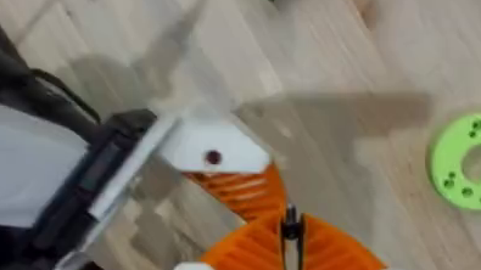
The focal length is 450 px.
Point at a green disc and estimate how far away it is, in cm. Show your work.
Location: (475, 130)
Endpoints: (479, 113), (479, 209)
Span in pixels = 209 - 113 = 96 px
True span ~ 8.7 cm
Distance = focal length * true span / span in pixels = 450 * 8.7 / 96 = 40.8 cm
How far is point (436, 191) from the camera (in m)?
0.429
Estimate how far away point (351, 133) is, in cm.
42.0
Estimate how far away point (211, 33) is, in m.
0.403
